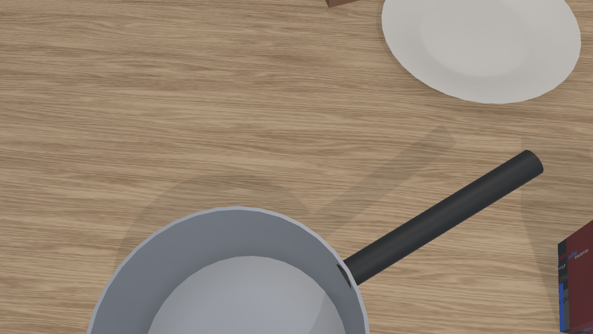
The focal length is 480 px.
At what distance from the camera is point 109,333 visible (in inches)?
14.45

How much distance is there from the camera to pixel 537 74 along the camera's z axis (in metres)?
0.564

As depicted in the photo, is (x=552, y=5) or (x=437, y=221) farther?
(x=552, y=5)

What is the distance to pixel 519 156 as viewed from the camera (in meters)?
0.368

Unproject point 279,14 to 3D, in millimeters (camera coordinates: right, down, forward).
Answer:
(-22, -201, 633)

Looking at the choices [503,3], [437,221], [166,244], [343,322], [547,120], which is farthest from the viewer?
[503,3]

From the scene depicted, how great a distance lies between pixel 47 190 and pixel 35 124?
9.2 cm

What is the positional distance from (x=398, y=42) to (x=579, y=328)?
14.14 inches

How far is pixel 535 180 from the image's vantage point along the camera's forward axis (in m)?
0.514

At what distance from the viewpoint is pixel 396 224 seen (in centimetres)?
49.3

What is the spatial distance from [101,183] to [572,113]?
1.763 feet

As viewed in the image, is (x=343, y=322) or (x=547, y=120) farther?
(x=547, y=120)

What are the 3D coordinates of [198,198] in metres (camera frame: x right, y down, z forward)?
(-0.104, 0.034, 0.511)

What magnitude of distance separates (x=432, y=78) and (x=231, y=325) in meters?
0.351

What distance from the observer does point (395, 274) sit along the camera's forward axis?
469mm

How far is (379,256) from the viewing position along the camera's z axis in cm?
35.6

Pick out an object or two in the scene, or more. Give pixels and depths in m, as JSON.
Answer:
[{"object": "plate", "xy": [484, 46], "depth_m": 0.597}]

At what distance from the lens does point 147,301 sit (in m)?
0.423
